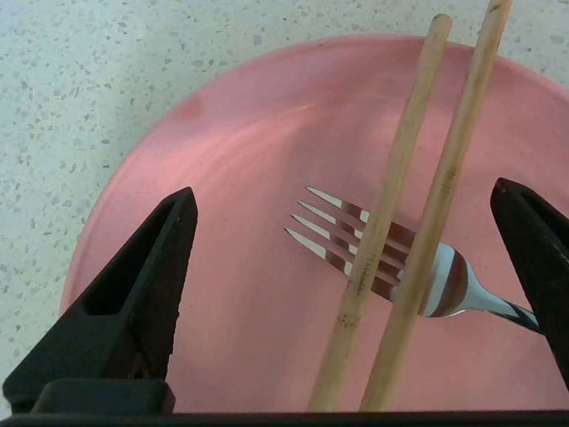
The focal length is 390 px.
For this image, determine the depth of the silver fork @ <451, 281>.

Around 11.9 cm.

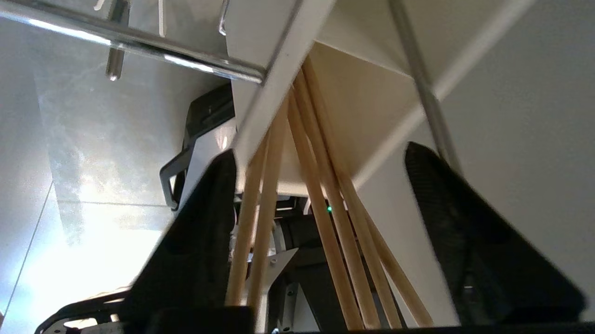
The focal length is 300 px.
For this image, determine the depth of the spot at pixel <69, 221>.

Around 103.7 cm.

